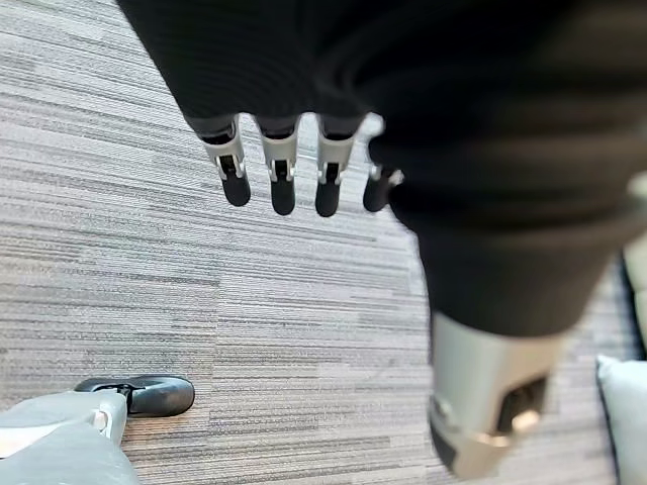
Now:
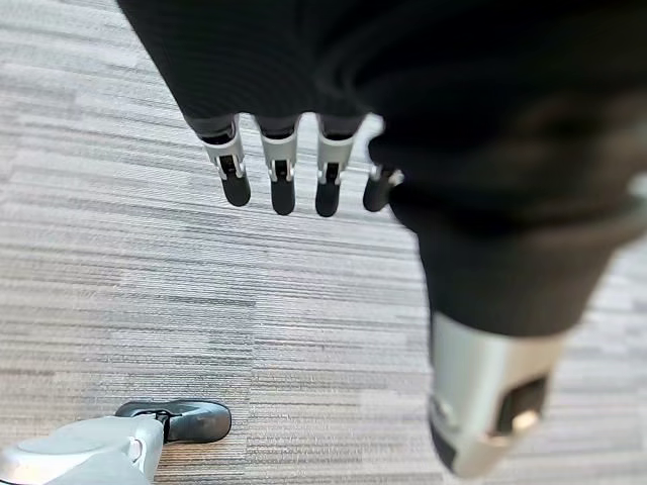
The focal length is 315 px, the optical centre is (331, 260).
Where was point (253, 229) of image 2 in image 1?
[218, 211]
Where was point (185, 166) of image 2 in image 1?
[150, 144]
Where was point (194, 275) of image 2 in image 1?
[158, 254]
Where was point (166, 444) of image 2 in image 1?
[129, 417]
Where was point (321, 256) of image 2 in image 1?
[284, 240]
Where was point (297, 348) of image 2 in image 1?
[260, 325]
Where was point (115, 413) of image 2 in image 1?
[74, 389]
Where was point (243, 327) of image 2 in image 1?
[207, 306]
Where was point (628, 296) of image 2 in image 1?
hidden
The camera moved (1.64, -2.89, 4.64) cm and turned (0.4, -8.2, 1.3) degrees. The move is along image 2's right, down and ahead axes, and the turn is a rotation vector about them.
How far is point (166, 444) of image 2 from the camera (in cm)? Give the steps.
Match in image 1: (129, 417)
Lens distortion: small
Without the rotation = (129, 417) rotated by (-0.4, 8.2, -1.3) degrees = (190, 412)
Disparity in y = 412 - 444 = -32 px
Pixels from centre = 412 - 260 = 152 px
Depth = (focal length * move down - pixels from centre * move ahead) / disparity = (315 * (-2.89) - 152 * 4.64) / (-32) = (-910.35 - 705.28) / (-32) = -1615.63 / (-32) = 50.5 cm
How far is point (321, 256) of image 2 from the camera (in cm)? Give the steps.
Match in image 1: (284, 240)
Lens distortion: small
Without the rotation = (284, 240) rotated by (-0.4, 8.2, -1.3) degrees = (329, 243)
Disparity in y = 243 - 256 = -13 px
Pixels from centre = 243 - 260 = -17 px
Depth = (focal length * move down - pixels from centre * move ahead) / disparity = (315 * (-2.89) - (-17) * 4.64) / (-13) = (-910.35 - (-78.88)) / (-13) = -831.47 / (-13) = 64.0 cm
